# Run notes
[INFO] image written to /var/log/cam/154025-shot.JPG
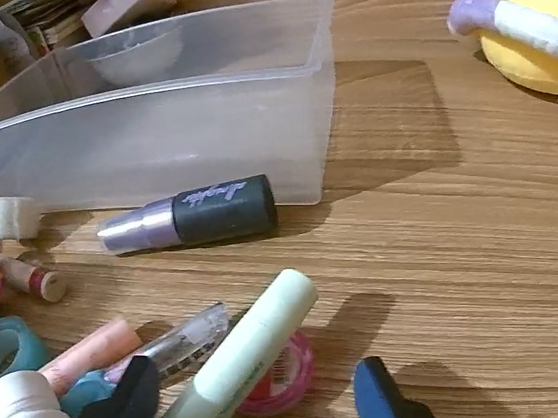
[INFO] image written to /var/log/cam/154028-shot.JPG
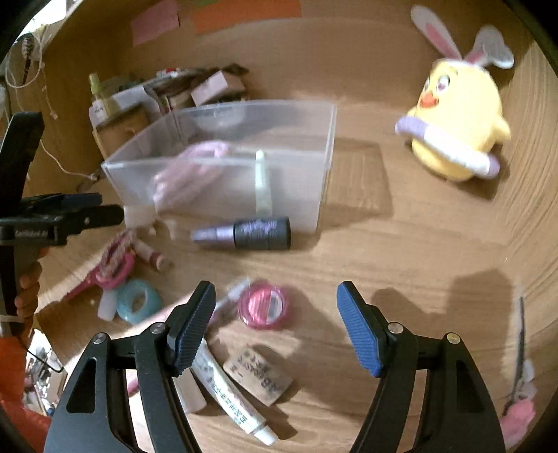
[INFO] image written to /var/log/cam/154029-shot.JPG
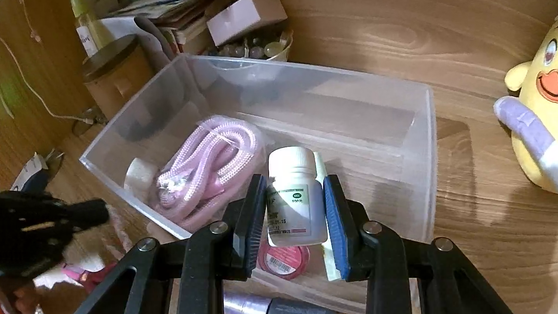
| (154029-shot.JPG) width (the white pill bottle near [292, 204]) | 25 millimetres. |
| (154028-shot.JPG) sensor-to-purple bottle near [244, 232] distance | 170 millimetres. |
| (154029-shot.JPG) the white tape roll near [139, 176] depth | 172 millimetres. |
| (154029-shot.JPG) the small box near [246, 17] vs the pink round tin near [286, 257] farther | The small box. |
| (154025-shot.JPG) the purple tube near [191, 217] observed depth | 180 millimetres. |
